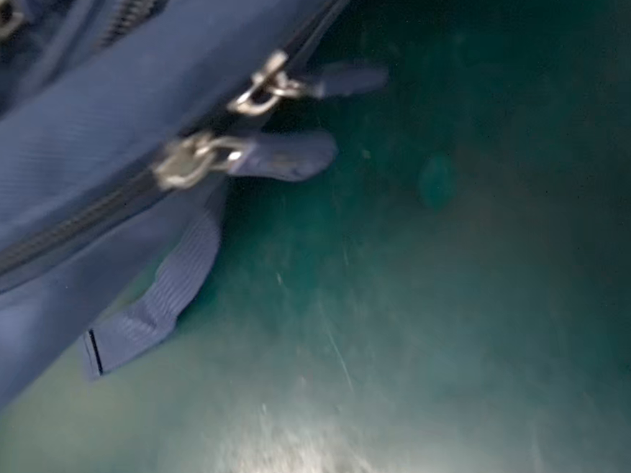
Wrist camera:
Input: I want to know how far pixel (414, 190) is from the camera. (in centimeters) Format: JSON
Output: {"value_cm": 17.7}
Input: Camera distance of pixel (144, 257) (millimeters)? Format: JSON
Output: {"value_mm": 124}
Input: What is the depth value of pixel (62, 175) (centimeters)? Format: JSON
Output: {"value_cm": 8.9}
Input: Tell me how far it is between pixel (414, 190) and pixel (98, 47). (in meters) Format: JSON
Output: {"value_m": 0.114}
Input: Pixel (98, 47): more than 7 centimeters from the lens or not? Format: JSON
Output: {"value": true}
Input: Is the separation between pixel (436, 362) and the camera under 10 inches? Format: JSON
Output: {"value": true}
